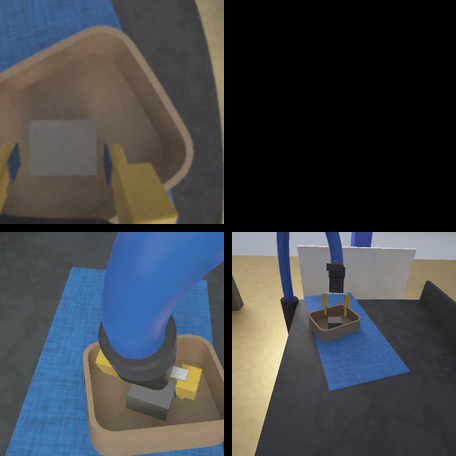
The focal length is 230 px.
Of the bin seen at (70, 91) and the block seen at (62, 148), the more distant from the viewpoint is the bin.
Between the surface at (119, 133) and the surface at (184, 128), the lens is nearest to the surface at (184, 128).
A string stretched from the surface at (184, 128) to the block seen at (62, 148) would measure 107 millimeters.
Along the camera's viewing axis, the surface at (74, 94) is 231 millimeters out.
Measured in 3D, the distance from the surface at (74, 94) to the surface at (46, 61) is 52 millimeters.
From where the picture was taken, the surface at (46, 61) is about 190 millimeters away.
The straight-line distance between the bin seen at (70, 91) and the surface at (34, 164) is 84 millimeters.
